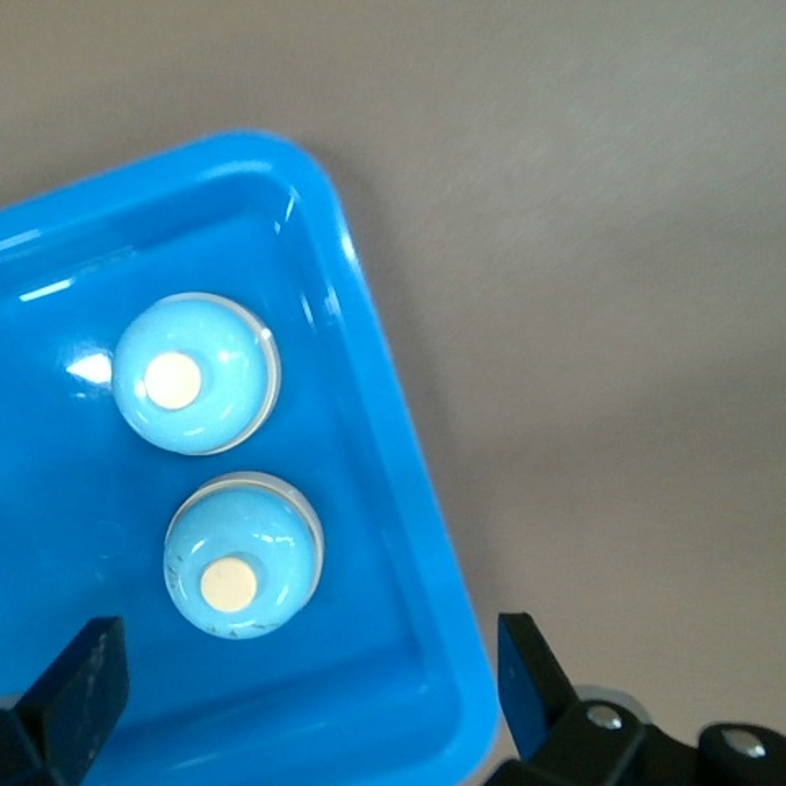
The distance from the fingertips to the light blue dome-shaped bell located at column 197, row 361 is 103 millimetres.
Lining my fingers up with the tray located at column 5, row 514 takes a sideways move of 137 millimetres left.
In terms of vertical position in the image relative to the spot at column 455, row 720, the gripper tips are further up.
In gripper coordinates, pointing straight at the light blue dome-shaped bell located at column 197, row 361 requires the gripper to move up.
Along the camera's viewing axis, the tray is 270 millimetres out.
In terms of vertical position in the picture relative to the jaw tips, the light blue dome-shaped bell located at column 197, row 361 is further up.
